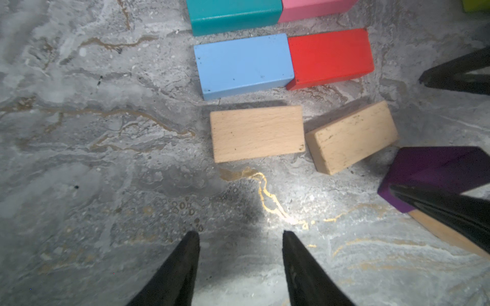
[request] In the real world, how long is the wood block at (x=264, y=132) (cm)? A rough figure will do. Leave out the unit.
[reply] 6
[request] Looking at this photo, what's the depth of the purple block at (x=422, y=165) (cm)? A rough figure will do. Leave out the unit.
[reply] 12
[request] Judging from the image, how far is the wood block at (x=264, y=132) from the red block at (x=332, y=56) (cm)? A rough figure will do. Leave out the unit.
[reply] 7
